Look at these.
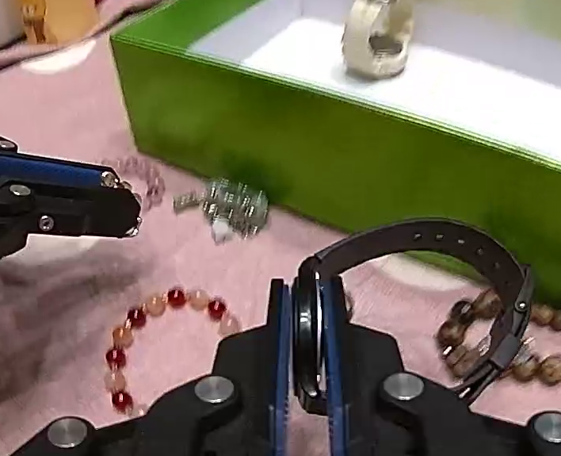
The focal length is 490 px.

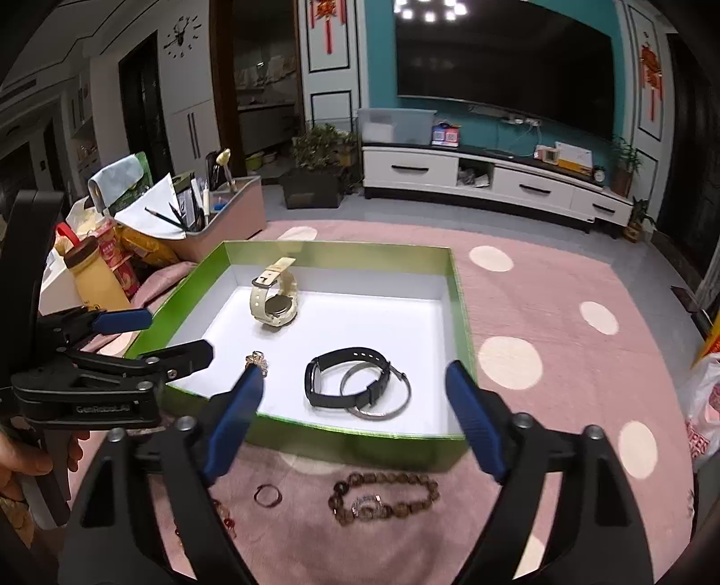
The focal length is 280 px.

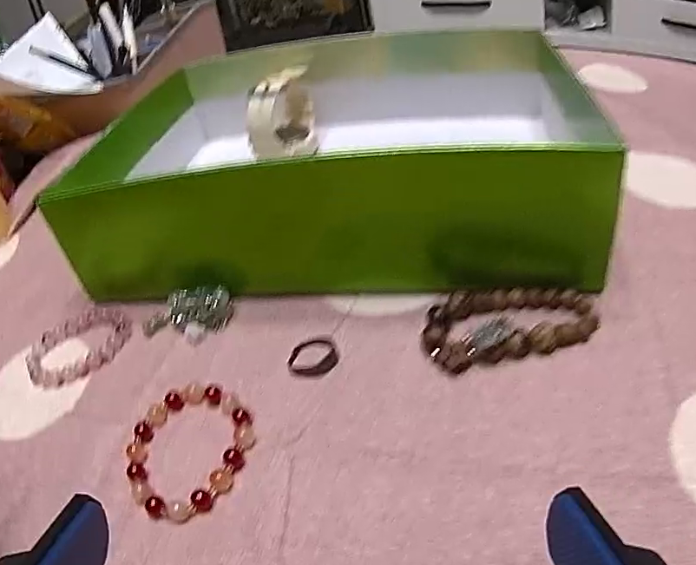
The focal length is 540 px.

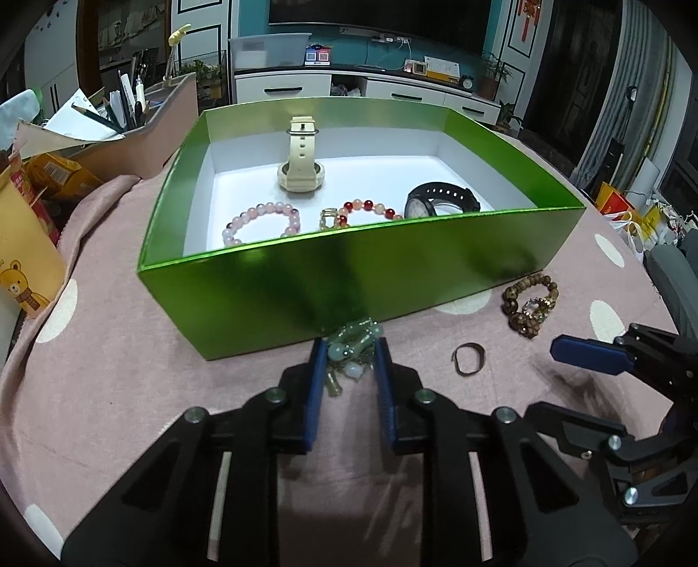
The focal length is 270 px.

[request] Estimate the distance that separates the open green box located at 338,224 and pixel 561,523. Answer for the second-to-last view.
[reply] around 0.157 meters
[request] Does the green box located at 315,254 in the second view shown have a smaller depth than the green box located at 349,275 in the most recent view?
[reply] nope
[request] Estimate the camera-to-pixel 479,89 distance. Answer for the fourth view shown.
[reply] around 1.690 meters
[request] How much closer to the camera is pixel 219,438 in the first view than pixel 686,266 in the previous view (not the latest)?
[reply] 0.160 meters
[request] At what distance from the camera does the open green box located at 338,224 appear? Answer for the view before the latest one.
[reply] around 0.227 meters
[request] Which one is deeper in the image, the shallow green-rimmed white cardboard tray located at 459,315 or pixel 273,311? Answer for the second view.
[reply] pixel 273,311
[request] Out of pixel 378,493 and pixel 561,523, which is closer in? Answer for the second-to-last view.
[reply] pixel 561,523
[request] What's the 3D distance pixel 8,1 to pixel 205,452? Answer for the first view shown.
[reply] around 0.453 meters
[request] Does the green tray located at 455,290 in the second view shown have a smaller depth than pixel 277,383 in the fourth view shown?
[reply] nope
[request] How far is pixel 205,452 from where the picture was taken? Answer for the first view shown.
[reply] around 0.073 meters
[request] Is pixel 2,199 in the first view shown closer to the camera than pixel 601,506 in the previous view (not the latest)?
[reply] yep
